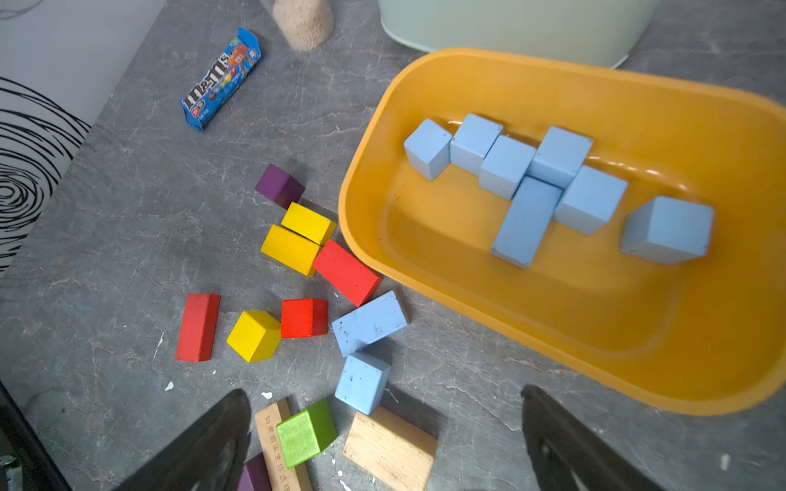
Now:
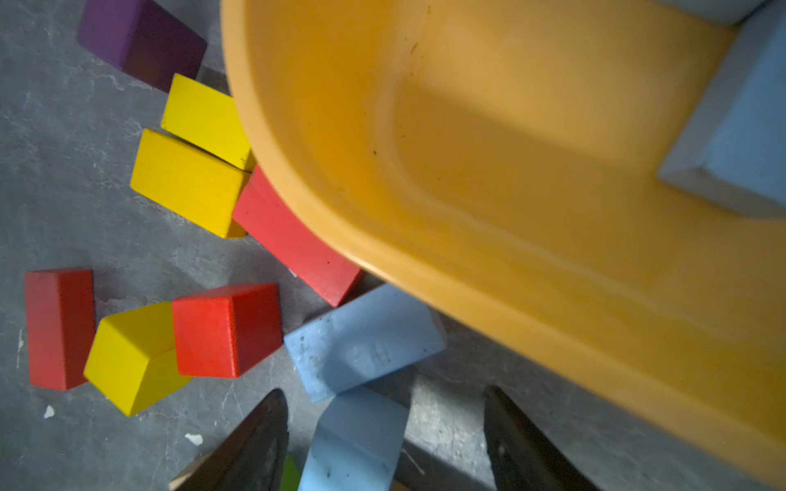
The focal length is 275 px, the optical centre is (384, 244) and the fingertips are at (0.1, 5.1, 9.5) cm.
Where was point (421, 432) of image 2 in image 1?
[396, 378]
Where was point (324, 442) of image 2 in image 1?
[350, 363]
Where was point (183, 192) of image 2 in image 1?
[288, 253]
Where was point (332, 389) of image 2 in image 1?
[353, 348]
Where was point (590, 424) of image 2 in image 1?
[476, 366]
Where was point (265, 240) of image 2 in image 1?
[327, 276]
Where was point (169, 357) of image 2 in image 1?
[274, 332]
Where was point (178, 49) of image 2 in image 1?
[293, 190]
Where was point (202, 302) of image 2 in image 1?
[298, 301]
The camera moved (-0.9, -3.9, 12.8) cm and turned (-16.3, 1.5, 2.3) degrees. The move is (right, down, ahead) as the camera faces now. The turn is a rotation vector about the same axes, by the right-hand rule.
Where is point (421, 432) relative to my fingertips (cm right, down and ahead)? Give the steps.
Match in image 1: (396, 378)
Lens distortion: small
Without the rotation = (396, 378) rotated by (16.3, -1.5, -2.3) degrees = (391, 290)
Disparity in y = 290 − 432 = -142 px
Pixels from centre = 290 − 244 = 46 px
Depth = (focal length × move down − pixels from centre × move ahead) / disparity = (275 × (-3.9) − 46 × 12.8) / (-142) = (-1072.5 − 588.8) / (-142) = -1661.3 / (-142) = 11.7 cm
Right of the camera ≈ 1.6 cm
Down from the camera ≈ 7.5 cm
From the fingertips = (right, down, depth) − fingertips = (1.6, 7.5, 11.7) − (0.1, 5.1, 9.5) = (1.5, 2.4, 2.2) cm
Between the fingers? no
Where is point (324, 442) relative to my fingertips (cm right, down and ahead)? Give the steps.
Match in image 1: (350, 363)
Lens distortion: small
Without the rotation = (350, 363) rotated by (16.3, -1.5, -2.3) degrees = (348, 280)
Disparity in y = 280 − 442 = -162 px
Pixels from centre = 280 − 244 = 36 px
Depth = (focal length × move down − pixels from centre × move ahead) / disparity = (275 × (-3.9) − 36 × 12.8) / (-162) = (-1072.5 − 460.8) / (-162) = -1533.3 / (-162) = 9.5 cm
Right of the camera ≈ -2.1 cm
Down from the camera ≈ 6.3 cm
From the fingertips = (right, down, depth) − fingertips = (-2.1, 6.3, 9.5) − (0.1, 5.1, 9.5) = (-2.2, 1.2, 0.0) cm
Between the fingers? maybe
